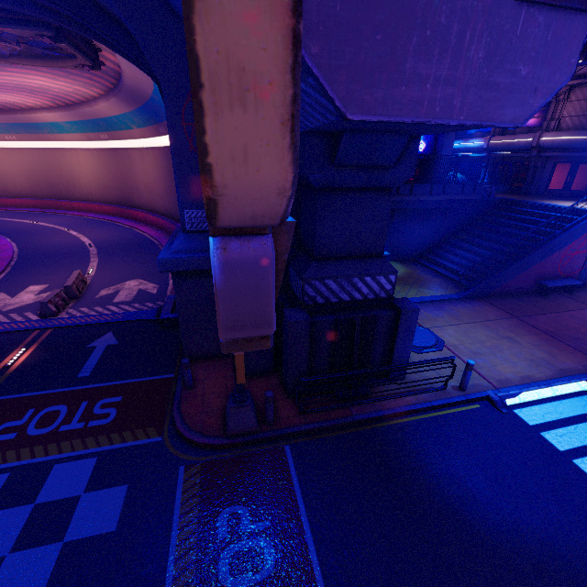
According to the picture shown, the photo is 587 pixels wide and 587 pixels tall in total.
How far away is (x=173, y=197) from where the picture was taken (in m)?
26.8

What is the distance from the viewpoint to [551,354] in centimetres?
1125

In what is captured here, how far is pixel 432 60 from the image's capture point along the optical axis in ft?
13.7

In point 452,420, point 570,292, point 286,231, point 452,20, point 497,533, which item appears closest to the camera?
point 286,231

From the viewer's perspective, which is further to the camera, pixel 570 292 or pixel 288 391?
pixel 570 292

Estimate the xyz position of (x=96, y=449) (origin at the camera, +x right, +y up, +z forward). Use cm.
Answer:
(-500, -398, 746)

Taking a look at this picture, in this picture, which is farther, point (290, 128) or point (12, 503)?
point (12, 503)

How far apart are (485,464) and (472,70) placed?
8.38 meters

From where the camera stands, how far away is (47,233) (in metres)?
28.4

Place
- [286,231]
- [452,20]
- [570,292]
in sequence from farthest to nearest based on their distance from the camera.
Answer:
1. [570,292]
2. [452,20]
3. [286,231]

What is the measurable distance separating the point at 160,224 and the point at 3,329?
64.1 feet

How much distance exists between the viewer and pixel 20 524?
593 centimetres

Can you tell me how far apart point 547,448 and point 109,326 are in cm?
1592

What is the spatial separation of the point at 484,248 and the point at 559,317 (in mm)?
6316

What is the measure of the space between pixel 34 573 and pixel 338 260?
29.4ft

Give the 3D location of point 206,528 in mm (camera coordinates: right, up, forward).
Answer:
(-1745, -4737, 5910)

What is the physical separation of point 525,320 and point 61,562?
17564 millimetres

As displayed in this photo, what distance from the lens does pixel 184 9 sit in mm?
650

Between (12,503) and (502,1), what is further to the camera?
(12,503)

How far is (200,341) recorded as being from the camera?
406 inches

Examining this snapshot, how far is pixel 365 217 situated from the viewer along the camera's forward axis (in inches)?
318

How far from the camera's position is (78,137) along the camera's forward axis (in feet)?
114

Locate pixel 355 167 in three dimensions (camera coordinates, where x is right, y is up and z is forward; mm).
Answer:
(1524, 3103, 7223)
